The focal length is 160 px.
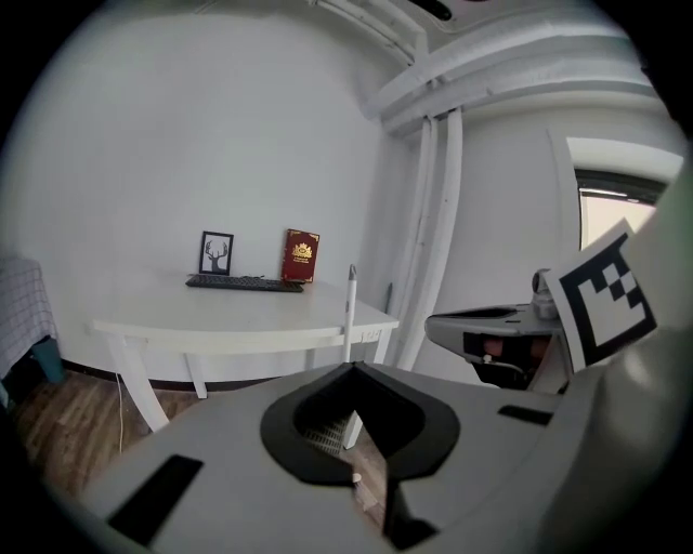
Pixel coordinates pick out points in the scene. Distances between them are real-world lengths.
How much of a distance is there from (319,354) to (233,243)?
2.708ft

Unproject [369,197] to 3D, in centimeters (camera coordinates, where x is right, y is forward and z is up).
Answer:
(14.3, 103.9, 55.8)

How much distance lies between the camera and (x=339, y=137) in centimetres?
83.1

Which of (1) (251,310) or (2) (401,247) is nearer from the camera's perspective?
(1) (251,310)

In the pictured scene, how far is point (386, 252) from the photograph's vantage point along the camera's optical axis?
3.982ft

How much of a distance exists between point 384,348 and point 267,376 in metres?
0.821

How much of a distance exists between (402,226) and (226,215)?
118.0 centimetres

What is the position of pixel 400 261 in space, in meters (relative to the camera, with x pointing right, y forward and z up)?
(0.403, 1.245, 0.141)

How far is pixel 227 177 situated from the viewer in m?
0.604

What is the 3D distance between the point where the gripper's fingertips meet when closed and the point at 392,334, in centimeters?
94.2

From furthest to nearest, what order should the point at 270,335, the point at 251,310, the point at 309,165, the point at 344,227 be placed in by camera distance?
the point at 344,227 → the point at 309,165 → the point at 251,310 → the point at 270,335

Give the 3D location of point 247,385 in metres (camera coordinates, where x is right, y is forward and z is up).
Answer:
(-0.642, 0.830, -0.677)

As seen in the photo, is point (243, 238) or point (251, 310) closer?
point (251, 310)

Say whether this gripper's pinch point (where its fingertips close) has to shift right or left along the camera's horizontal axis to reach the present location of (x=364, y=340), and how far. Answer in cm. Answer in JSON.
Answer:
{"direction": "right", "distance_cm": 4.0}

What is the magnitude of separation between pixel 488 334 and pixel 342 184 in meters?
1.044

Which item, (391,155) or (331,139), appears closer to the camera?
(331,139)

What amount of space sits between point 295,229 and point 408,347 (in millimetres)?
883

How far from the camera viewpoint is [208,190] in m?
0.572

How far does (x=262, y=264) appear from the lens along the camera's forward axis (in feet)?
2.588

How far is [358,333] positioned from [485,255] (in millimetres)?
806

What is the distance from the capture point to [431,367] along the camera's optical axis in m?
0.886

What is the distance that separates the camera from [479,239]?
755 millimetres

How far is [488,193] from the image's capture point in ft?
2.252

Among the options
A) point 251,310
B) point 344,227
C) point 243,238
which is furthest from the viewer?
point 344,227

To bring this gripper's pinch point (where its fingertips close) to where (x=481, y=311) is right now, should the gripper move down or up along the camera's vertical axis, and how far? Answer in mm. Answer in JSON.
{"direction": "up", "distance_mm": 20}

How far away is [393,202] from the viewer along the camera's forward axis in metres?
1.158

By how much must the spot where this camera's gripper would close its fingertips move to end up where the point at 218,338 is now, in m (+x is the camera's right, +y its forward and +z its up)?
(-0.259, 0.145, -0.060)
